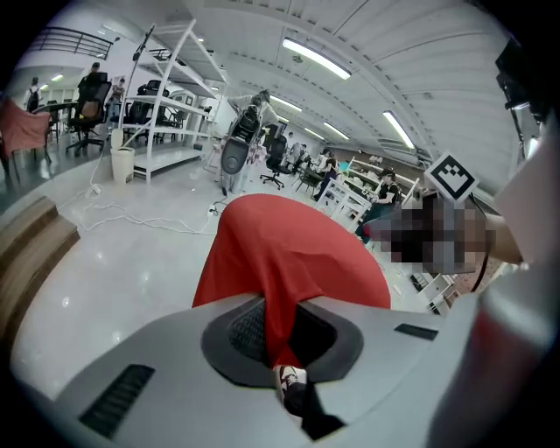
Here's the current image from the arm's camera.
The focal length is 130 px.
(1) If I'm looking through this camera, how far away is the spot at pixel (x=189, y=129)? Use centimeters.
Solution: 227.2cm.
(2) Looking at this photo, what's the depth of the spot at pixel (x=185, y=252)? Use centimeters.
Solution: 79.7cm.
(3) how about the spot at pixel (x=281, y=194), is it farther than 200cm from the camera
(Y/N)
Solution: Y.
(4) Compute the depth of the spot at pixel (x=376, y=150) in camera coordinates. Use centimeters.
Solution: 370.1cm.
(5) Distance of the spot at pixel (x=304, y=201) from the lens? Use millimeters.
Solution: 2996mm.
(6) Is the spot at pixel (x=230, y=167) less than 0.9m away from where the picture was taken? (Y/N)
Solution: N.
